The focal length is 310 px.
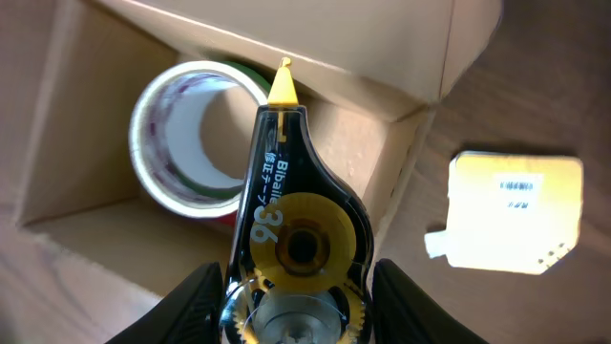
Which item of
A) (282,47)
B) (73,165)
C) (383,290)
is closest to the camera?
(383,290)

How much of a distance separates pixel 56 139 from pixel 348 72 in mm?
171

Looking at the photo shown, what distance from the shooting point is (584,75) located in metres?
0.214

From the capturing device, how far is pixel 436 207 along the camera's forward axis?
235 millimetres

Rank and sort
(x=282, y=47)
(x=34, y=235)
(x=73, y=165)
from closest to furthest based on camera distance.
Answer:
1. (x=282, y=47)
2. (x=34, y=235)
3. (x=73, y=165)

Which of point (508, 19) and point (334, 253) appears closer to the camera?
point (334, 253)

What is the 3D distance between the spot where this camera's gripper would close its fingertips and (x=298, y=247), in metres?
0.026

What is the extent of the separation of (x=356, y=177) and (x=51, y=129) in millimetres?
198

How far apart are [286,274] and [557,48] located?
0.255 metres

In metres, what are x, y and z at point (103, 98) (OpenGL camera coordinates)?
(-0.128, 0.046, -0.198)

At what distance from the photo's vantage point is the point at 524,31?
8.54 inches

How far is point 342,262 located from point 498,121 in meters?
0.208

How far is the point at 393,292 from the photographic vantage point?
0.068 meters

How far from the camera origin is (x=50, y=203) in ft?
0.622

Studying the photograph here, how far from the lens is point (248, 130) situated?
0.251 metres

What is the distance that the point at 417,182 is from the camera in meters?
0.236

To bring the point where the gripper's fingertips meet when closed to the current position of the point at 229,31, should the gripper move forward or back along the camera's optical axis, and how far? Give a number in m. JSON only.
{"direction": "forward", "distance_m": 0.057}

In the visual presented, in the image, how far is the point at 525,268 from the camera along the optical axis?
0.213m

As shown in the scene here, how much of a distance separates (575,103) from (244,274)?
0.260 metres

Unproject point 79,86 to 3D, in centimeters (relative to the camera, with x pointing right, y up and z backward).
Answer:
(-12.9, 4.9, -17.7)

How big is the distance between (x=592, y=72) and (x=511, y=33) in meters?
0.060

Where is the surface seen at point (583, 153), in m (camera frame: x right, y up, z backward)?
(0.199, 0.012, -0.217)

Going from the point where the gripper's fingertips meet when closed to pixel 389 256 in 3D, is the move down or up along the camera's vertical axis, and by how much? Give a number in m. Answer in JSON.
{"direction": "down", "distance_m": 0.033}

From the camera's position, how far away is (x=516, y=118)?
222mm

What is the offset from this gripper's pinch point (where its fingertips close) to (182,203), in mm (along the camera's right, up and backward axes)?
(-72, 15, -91)

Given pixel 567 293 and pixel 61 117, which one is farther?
pixel 567 293

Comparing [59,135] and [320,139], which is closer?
[59,135]
